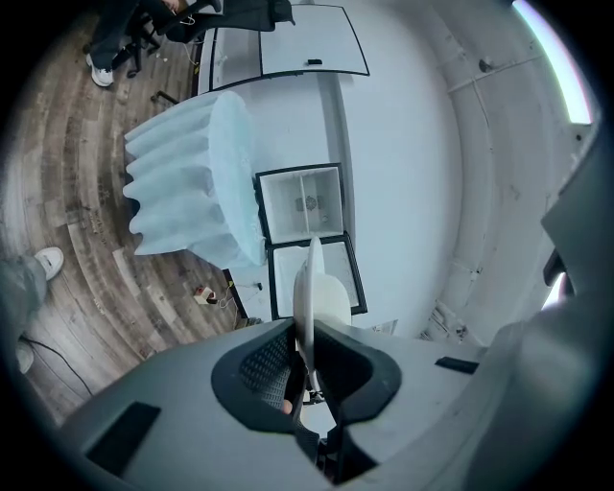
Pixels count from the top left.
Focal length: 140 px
[INFO] deeper object, the tablecloth at (x=192, y=182) vs pixel (x=339, y=195): Pixel (x=339, y=195)
[INFO] range to pixel (x=286, y=209): 94.2cm
[INFO] distance from camera to pixel (x=405, y=332): 199.3cm
[INFO] pixel (x=223, y=304) depth from viewpoint: 136.1cm
